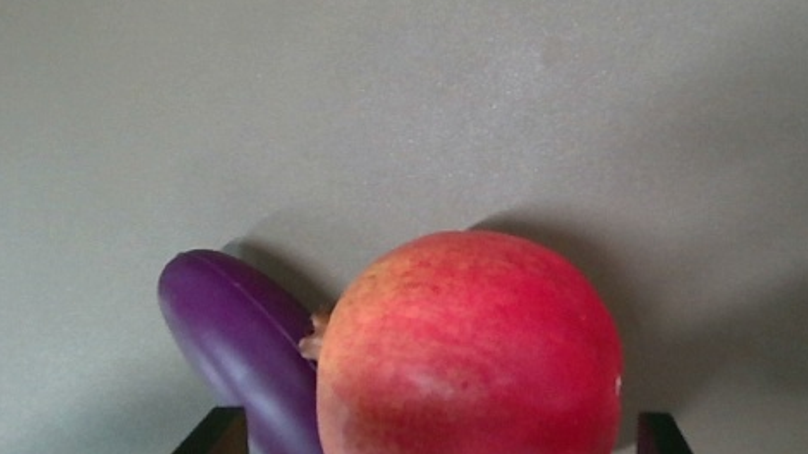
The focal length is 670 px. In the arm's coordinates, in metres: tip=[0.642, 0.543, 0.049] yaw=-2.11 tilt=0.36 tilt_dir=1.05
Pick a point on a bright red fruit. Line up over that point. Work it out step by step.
Bright red fruit: at (471, 370)
Where the gripper would land: (448, 425)
Error right in the picture: about 0.012 m
Error up in the picture: about 0.022 m
Picture right, in the arm's axes = (cos(yaw), sin(yaw)) = (cos(-2.11), sin(-2.11)) = (-0.513, -0.858)
Picture up, in the arm's axes = (-sin(yaw), cos(yaw)) = (0.858, -0.513)
Move = error right * picture right + error up * picture up = 0.012 * (-0.513, -0.858) + 0.022 * (0.858, -0.513) = (0.013, -0.022) m
New position = tip + move = (0.642, 0.543) + (0.013, -0.022) = (0.655, 0.521) m
Length of the move = sqrt(0.013^2 + (-0.022)^2) = 0.026 m
Lined up already (within 0.02 m)? 0.026 >= 0.02, so no
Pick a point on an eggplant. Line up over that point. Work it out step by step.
Eggplant: at (238, 325)
Where the gripper would land: (448, 425)
Error right in the picture: about -0.078 m
Error up in the picture: about 0.012 m
Picture right, in the arm's axes = (cos(yaw), sin(yaw)) = (cos(-2.11), sin(-2.11)) = (-0.513, -0.858)
Picture up, in the arm's axes = (-sin(yaw), cos(yaw)) = (0.858, -0.513)
Move = error right * picture right + error up * picture up = -0.078 * (-0.513, -0.858) + 0.012 * (0.858, -0.513) = (0.050, 0.061) m
New position = tip + move = (0.642, 0.543) + (0.050, 0.061) = (0.692, 0.604) m
Length of the move = sqrt(0.050^2 + 0.061^2) = 0.079 m
Lined up already (within 0.02 m)? 0.079 >= 0.02, so no
